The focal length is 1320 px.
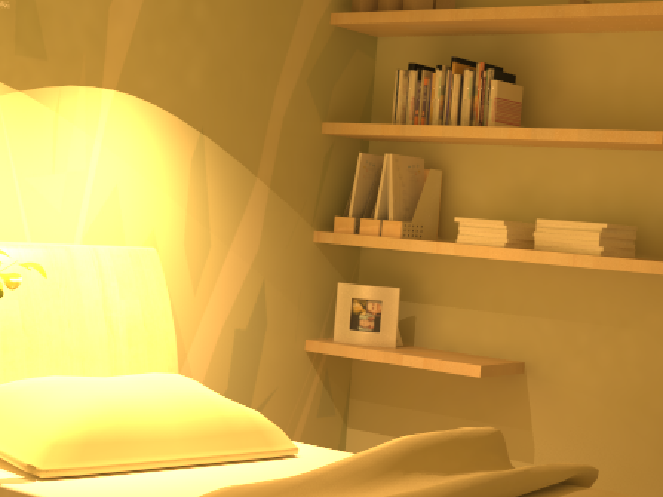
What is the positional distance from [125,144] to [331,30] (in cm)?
110

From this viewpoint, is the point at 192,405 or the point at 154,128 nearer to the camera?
the point at 192,405

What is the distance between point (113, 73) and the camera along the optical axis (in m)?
3.99

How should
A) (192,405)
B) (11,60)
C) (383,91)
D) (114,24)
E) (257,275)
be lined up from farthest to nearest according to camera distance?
(383,91)
(257,275)
(114,24)
(11,60)
(192,405)

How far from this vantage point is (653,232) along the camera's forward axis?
434cm

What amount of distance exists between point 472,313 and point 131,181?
1389mm

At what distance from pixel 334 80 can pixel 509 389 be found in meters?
1.30

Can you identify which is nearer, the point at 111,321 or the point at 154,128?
the point at 111,321

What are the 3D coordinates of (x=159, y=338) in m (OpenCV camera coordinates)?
(-0.52, 0.27, 4.00)

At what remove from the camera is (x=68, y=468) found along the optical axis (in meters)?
3.05

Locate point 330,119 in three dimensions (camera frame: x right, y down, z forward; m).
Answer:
(0.00, -0.48, 4.86)

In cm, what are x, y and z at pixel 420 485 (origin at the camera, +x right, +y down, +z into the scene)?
(21, 55, 307)

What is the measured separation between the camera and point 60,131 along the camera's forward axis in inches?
151

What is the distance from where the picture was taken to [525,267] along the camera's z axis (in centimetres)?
463

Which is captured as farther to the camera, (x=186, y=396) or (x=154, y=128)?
(x=154, y=128)

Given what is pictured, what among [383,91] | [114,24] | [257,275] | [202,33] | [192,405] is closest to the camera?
[192,405]

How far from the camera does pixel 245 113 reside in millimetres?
4483

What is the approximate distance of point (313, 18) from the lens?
4.73 meters

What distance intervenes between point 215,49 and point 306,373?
1.26 metres

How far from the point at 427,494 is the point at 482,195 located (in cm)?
223

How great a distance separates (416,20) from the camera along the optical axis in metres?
4.58

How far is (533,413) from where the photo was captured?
181 inches

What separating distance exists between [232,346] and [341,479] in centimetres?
163
